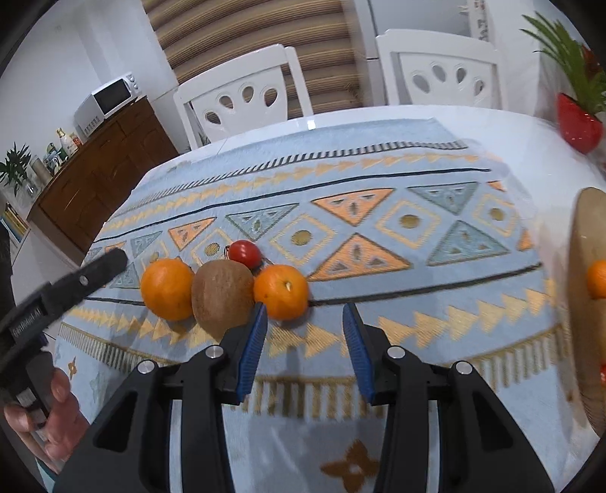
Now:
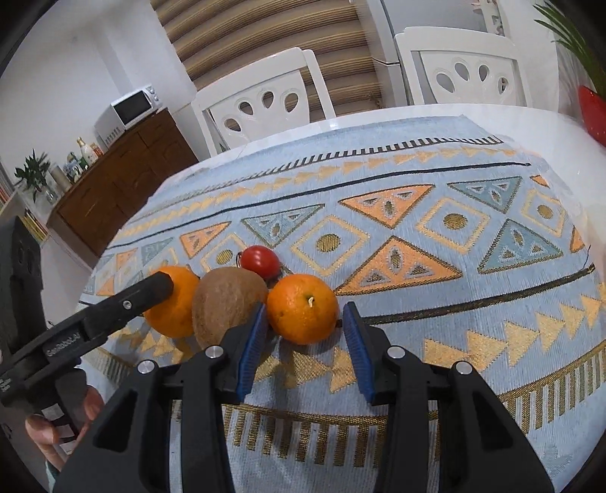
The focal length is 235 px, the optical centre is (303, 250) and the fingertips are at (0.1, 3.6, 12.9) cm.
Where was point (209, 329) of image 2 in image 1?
[208, 310]
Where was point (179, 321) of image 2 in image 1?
[175, 304]
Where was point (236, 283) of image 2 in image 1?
[229, 273]
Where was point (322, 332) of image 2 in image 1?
[298, 311]
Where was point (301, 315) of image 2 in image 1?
[281, 297]
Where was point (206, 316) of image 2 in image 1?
[205, 299]
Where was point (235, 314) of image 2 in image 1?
[228, 297]
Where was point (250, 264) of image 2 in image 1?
[237, 256]
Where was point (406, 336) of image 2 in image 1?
[364, 315]
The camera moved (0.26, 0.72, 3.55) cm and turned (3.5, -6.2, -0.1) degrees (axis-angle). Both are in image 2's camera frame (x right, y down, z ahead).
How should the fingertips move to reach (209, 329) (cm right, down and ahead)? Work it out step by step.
Match in image 1: (208, 310)
Lens distortion: noticeable, but triangulation still works here
Without the rotation = (208, 310) rotated by (-3.5, 6.2, 0.1) degrees = (235, 323)
Disparity in x = 235 - 209 = 26 px
Pixels from centre = 235 - 303 = -68 px
Depth = (focal length * move right - pixels from centre * move ahead) / disparity = (235 * 0.26 - (-68) * 3.55) / 26 = (61.1 - (-241.4)) / 26 = 302.5 / 26 = 11.6 cm
Right of the camera ~ -5.2 cm
Down from the camera ~ 4.3 cm
From the fingertips = (right, down, depth) - fingertips = (-5.2, 4.3, 11.6) - (0.1, 3.6, 12.9) = (-5.3, 0.7, -1.3) cm
Between the fingers? no
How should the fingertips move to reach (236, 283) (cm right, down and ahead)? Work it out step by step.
Match in image 1: (229, 273)
Lens distortion: too large to triangulate
Depth by eye ~ 13.1 cm
Right of the camera ~ -3.9 cm
Down from the camera ~ 1.9 cm
From the fingertips = (right, down, depth) - fingertips = (-3.9, 1.9, 13.1) - (0.1, 3.6, 12.9) = (-4.0, -1.7, 0.2) cm
Between the fingers? maybe
